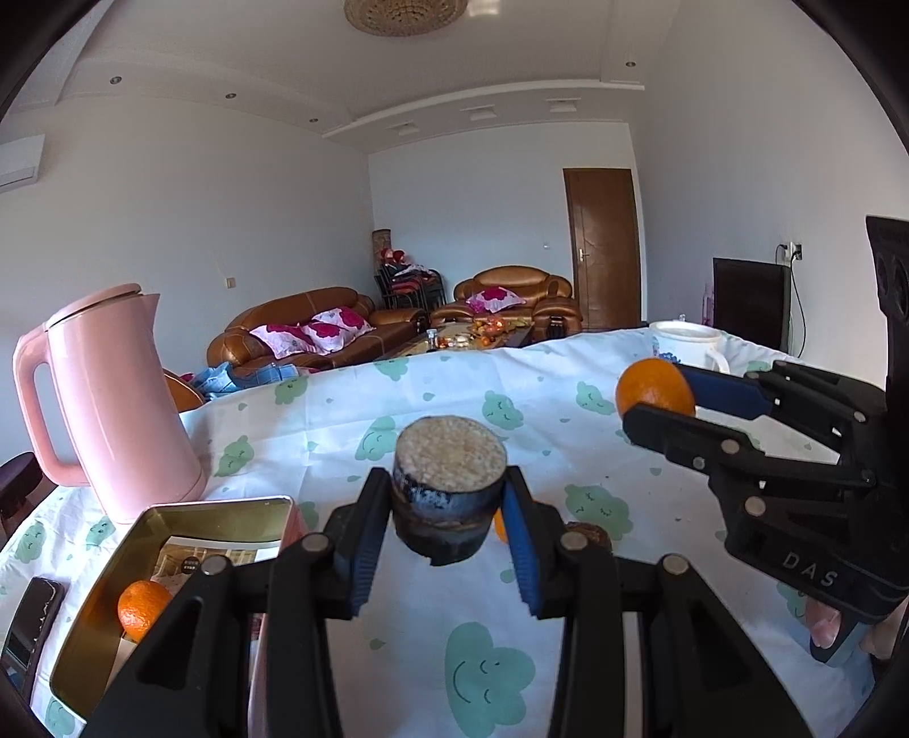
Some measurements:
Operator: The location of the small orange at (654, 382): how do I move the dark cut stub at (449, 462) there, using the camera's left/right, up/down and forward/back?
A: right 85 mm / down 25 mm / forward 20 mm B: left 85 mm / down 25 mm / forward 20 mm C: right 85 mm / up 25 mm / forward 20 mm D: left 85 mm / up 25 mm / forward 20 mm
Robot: C: right 85 mm / up 25 mm / forward 20 mm
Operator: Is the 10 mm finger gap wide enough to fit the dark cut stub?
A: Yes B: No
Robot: B: No
